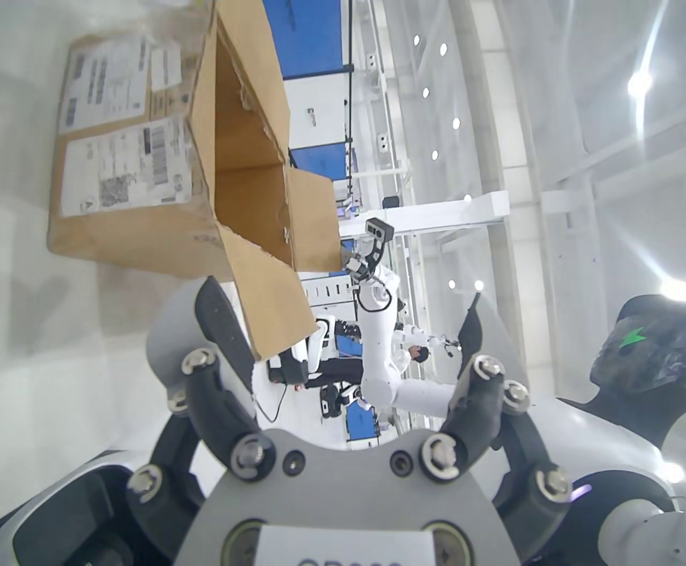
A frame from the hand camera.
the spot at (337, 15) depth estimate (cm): 205
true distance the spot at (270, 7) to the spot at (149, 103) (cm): 270
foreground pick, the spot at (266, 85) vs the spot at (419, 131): spot at (266, 85)
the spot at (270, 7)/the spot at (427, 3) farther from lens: spot at (427, 3)
